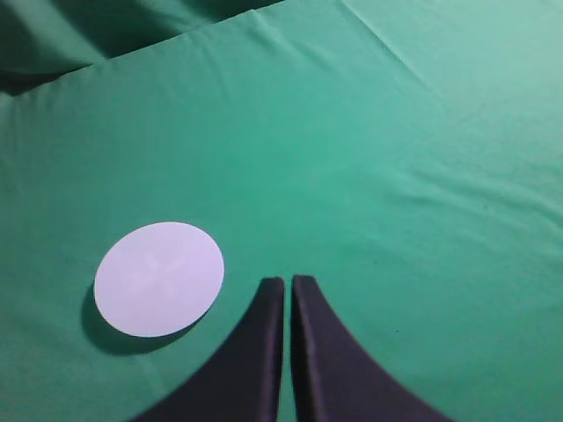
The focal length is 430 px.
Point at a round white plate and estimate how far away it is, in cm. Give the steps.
Pixel: (159, 279)
Opposite edges: (112, 325), (205, 233)
Size in pixels = sqrt((205 - 112)^2 + (325 - 233)^2) = 131 px
True size ≈ 11.5 cm
Depth = focal length * true size / size in pixels = 430 * 11.5 / 131 = 37.7 cm
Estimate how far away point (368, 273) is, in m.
0.382
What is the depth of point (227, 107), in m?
0.549
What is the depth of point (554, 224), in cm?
38.2
